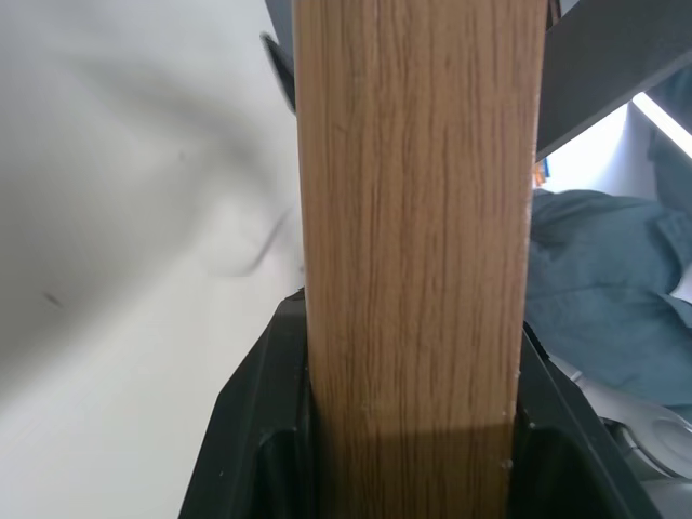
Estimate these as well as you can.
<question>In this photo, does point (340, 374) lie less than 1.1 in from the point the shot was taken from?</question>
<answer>nope</answer>
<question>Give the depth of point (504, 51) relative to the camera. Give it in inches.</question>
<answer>roughly 2 in</answer>
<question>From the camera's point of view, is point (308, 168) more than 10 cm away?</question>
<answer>nope</answer>
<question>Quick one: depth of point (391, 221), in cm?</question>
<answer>roughly 6 cm</answer>
